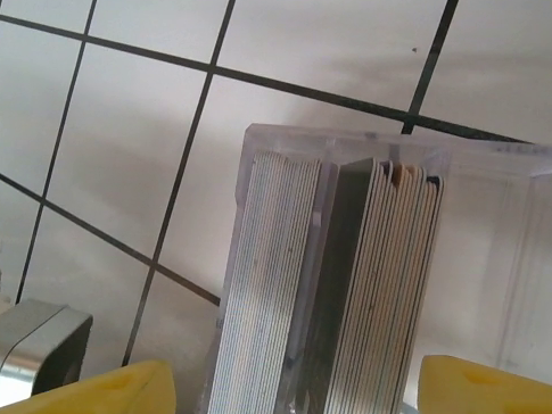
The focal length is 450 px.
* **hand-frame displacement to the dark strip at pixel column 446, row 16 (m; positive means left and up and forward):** [-0.06, 0.06, 0.11]
